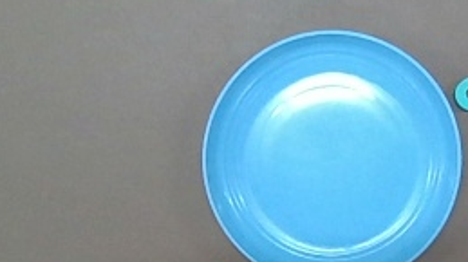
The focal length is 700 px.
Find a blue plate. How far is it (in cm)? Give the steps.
Location: (331, 134)
Opposite edges: (205, 159), (459, 159)
Size in pixels = 459 - 205 = 254 px
Actual size: about 19.5 cm
Distance = focal length * actual size / size in pixels = 700 * 19.5 / 254 = 53.7 cm
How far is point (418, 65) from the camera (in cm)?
52.3
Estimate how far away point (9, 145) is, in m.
0.553
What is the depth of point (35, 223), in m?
0.563
